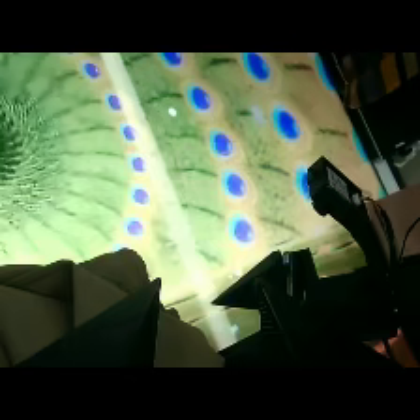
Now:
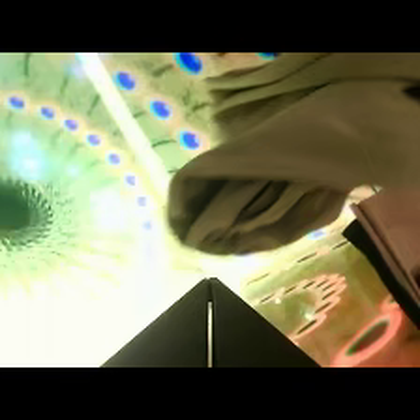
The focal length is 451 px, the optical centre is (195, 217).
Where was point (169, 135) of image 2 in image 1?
[181, 84]
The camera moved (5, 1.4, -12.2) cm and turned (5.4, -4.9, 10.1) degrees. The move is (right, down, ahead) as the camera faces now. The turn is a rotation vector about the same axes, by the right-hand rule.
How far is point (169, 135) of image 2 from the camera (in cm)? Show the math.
Same point in image 1: (181, 84)
Lens distortion: small
With the camera's turn undone = (181, 84) rotated by (-5.4, 4.9, -10.1) degrees = (200, 130)
Parallax in x = 200 − 169 = 31 px
Pixels from centre = 200 − 195 = 5 px
Depth = (focal length × move right − pixels from centre × move ahead) / parallax = (451 × 5 − 5 × (-12.2)) / 31 = (2255 − (-61)) / 31 = 2316 / 31 = 74.7 cm
